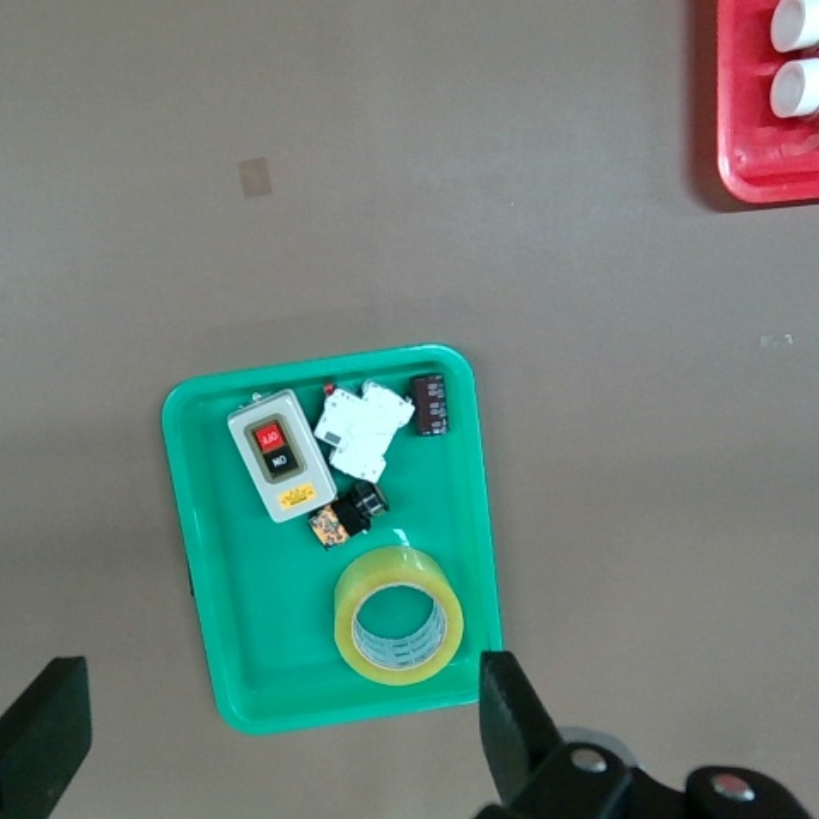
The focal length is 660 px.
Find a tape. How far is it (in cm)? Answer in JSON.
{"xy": [389, 661], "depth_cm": 58.0}
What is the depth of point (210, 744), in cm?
63.6
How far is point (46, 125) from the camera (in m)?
0.531
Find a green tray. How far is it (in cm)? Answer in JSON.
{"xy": [265, 579], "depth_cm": 60.4}
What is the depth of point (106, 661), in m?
0.617
